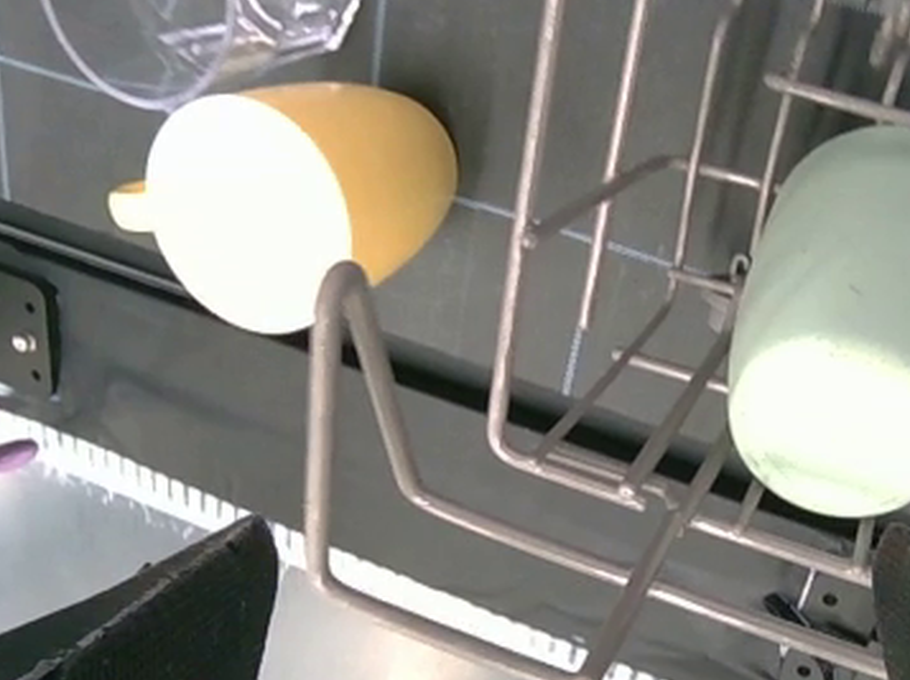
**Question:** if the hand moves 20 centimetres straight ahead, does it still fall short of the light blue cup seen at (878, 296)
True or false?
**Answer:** False.

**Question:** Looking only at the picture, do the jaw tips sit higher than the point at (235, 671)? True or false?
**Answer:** True.

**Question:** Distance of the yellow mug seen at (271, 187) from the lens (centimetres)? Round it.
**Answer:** I'd estimate 33 centimetres.

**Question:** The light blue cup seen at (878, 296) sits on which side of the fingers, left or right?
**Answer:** It's right for the light blue cup seen at (878, 296).

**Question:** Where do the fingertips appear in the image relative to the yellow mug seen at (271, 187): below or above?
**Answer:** The fingertips appear below the yellow mug seen at (271, 187) in the image.

